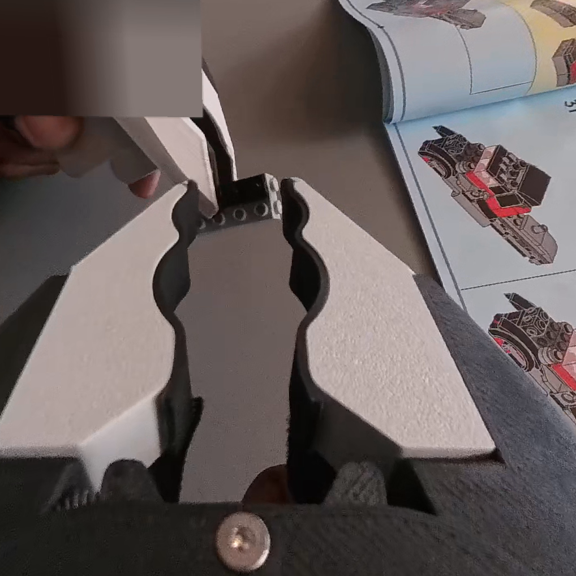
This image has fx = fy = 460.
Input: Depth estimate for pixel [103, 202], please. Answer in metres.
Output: 0.241 m
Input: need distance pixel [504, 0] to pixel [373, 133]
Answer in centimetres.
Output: 9.4 cm
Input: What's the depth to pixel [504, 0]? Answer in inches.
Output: 9.1 in
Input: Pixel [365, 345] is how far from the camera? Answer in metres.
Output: 0.084 m
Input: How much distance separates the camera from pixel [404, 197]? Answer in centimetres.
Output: 23.1 cm
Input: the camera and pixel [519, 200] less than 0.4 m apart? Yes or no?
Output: Yes
